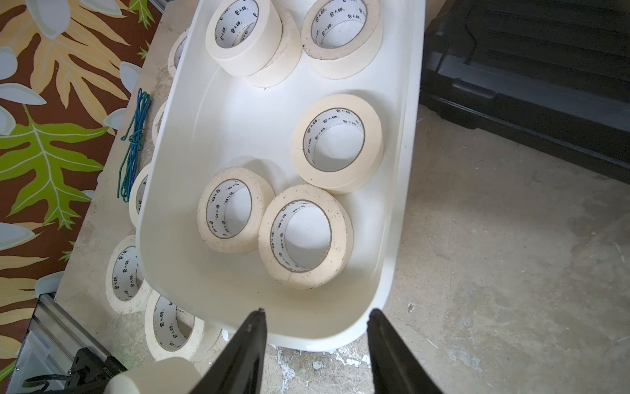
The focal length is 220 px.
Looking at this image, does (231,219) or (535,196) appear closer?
(535,196)

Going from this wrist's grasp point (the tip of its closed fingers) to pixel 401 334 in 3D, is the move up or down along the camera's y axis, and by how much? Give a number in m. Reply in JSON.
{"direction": "down", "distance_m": 0.091}

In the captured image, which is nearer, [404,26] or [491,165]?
[491,165]

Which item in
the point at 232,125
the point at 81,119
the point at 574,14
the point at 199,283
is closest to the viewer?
the point at 574,14

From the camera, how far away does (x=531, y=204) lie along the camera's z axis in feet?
0.743

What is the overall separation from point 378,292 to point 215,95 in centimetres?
37.5

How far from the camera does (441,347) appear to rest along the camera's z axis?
0.230 meters

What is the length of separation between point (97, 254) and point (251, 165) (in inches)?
15.62

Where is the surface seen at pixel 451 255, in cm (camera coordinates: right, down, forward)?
(15.1, 6.0, 24.2)

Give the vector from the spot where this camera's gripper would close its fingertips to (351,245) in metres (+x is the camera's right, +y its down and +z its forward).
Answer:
(0.046, 0.005, 0.174)

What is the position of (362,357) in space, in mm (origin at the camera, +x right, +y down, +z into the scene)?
(56, 171, 253)

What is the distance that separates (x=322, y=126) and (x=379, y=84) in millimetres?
96

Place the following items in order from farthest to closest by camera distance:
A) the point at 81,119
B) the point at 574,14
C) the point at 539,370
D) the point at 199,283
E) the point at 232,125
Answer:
the point at 81,119
the point at 232,125
the point at 199,283
the point at 539,370
the point at 574,14

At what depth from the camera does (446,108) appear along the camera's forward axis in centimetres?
24.1

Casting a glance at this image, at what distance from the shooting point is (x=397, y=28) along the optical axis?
311 mm

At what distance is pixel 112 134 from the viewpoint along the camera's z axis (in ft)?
1.831

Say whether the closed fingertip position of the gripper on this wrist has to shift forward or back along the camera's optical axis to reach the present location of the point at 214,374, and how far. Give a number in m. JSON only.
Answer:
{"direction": "back", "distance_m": 0.032}

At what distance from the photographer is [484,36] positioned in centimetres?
20.1

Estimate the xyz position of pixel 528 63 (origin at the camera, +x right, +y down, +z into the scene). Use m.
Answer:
(0.180, -0.104, 0.185)

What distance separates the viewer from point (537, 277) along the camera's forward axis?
214mm

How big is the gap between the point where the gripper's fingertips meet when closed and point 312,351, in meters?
0.115

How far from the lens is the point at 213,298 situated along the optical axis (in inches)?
10.17

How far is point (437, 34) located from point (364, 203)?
17.8cm

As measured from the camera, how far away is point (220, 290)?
0.924 ft

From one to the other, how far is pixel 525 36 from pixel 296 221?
0.943 ft

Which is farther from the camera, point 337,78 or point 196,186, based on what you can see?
point 196,186

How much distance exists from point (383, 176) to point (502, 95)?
129mm
